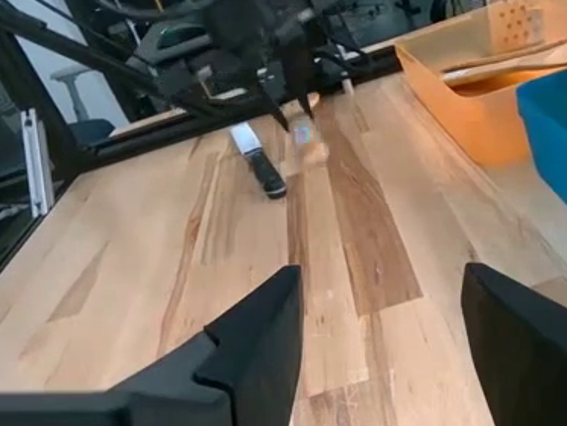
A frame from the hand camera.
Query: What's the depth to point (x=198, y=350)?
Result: 2.8 inches
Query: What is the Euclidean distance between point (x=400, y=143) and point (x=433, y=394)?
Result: 12.0 inches
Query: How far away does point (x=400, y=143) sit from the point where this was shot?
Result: 19.7 inches
